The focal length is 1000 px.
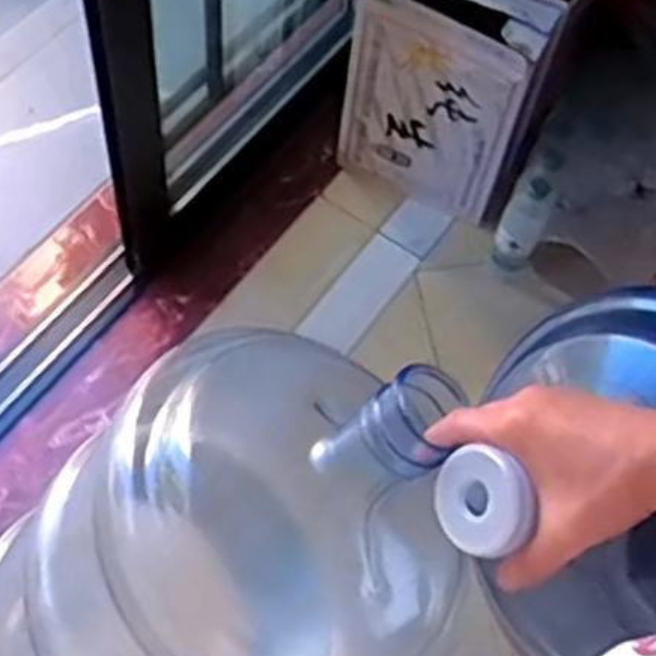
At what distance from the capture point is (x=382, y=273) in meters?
1.695

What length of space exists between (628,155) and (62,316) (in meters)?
0.910

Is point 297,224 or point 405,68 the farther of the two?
point 297,224

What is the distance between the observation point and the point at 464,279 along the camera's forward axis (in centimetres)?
167.2

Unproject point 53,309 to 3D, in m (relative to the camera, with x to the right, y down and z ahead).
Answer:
(-0.432, -0.031, 1.557)

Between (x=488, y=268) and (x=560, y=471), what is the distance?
3.800 ft

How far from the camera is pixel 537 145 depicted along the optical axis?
5.045ft

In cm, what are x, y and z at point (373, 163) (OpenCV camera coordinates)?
(7.6, -27.8, 167.0)

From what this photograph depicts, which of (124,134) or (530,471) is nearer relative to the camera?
(530,471)

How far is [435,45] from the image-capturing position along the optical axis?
1.384 meters

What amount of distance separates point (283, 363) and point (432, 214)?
3.276ft

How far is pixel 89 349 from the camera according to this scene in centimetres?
152.4

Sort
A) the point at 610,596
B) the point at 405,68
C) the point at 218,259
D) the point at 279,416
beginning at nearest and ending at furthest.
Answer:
the point at 610,596 → the point at 279,416 → the point at 405,68 → the point at 218,259

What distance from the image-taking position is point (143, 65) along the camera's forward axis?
4.034 ft

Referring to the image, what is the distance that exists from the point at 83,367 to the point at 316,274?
42.0 centimetres

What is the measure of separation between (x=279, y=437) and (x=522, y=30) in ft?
2.751

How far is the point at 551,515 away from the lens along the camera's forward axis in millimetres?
522

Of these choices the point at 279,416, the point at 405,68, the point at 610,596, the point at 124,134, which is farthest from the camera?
the point at 405,68

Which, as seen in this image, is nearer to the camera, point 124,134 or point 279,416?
point 279,416

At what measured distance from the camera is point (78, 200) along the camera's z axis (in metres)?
1.642

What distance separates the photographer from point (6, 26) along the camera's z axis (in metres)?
1.943

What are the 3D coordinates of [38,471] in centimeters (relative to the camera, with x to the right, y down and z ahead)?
(-41.8, 20.4, 145.0)

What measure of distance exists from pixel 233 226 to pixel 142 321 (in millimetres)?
260
